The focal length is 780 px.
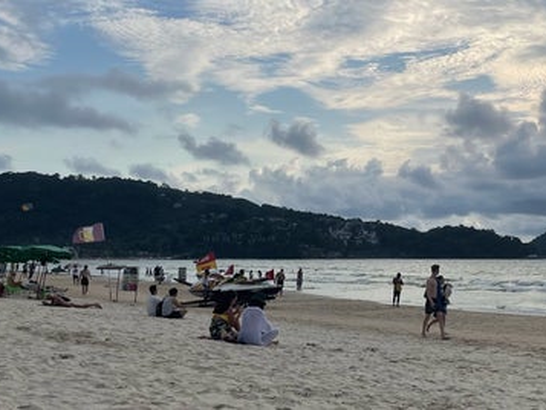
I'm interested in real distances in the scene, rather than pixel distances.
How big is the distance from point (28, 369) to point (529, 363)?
8642 mm

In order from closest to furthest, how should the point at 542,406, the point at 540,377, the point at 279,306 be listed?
1. the point at 542,406
2. the point at 540,377
3. the point at 279,306

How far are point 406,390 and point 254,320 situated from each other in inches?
180

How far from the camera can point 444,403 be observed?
356 inches

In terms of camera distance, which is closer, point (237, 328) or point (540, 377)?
point (540, 377)

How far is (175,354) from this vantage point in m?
11.7

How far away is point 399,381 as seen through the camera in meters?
10.6

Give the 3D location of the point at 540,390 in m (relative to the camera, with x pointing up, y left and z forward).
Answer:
(-2.55, -3.65, 10.29)

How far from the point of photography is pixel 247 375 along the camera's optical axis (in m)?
10.0

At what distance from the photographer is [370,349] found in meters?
14.9

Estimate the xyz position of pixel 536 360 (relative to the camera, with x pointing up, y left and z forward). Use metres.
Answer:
(-2.96, -5.00, 14.33)

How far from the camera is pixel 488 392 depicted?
32.7ft

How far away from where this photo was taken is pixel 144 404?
25.4 feet

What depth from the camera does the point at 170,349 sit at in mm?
12253

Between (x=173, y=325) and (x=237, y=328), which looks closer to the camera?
(x=237, y=328)

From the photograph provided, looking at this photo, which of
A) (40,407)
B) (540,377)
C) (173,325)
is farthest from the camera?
(173,325)

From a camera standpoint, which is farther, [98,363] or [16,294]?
[16,294]

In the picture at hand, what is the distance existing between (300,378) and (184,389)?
1.97m

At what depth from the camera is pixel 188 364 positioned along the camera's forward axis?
10.7 metres

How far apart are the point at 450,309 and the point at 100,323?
70.3 feet

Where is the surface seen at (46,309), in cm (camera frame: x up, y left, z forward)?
(-256, 548, 1962)

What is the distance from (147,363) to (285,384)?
2.08 m

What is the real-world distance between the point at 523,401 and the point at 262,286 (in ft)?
60.8
